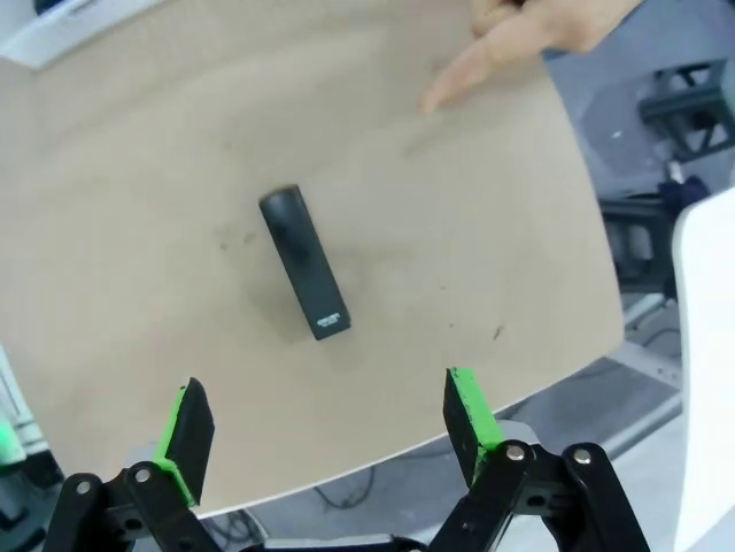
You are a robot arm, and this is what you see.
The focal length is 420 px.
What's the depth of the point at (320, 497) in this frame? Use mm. 1294
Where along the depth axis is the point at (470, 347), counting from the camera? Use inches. 14.0
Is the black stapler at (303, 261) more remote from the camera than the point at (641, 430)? no
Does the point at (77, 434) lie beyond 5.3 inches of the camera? yes
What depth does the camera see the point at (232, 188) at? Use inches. 12.4
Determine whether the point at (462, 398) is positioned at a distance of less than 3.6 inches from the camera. no
